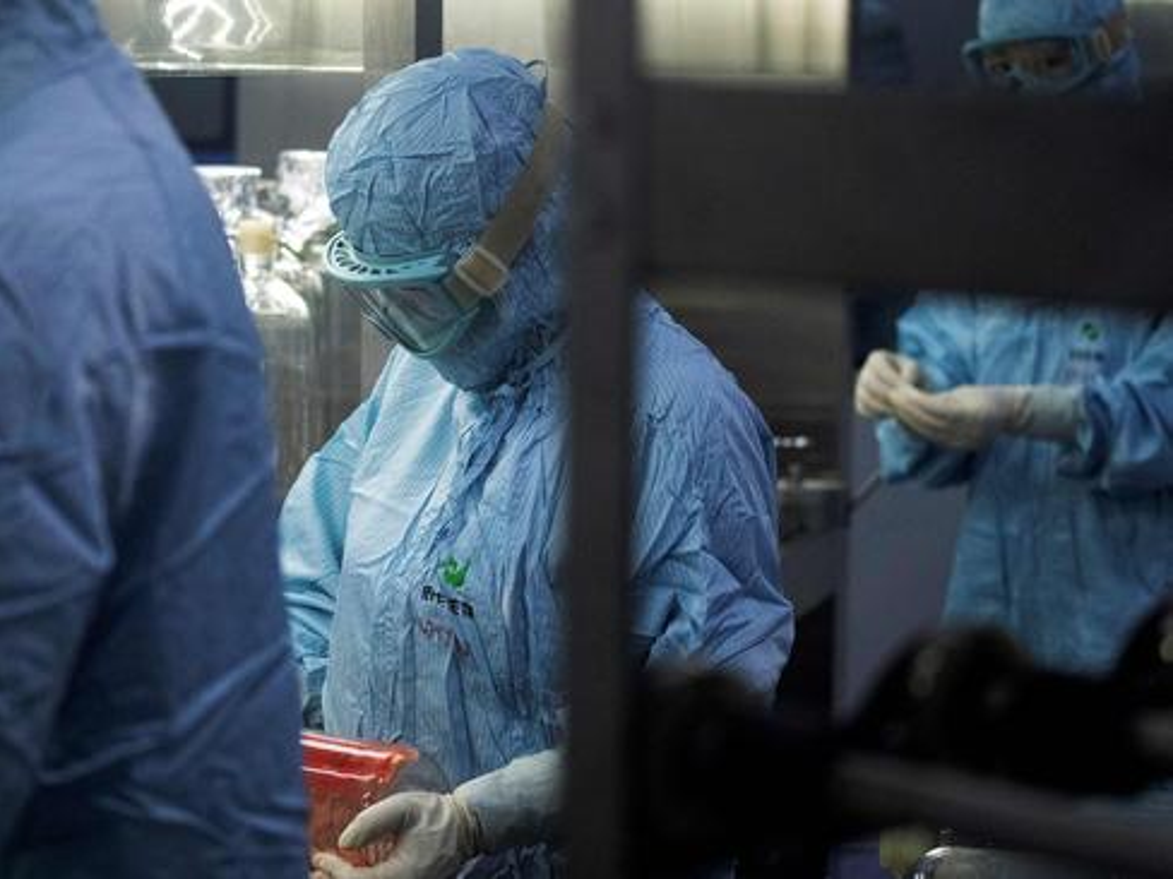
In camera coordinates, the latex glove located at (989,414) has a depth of 4.09 m.
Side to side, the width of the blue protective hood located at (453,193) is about 0.20 m.
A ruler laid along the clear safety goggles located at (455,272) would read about 0.24 m.
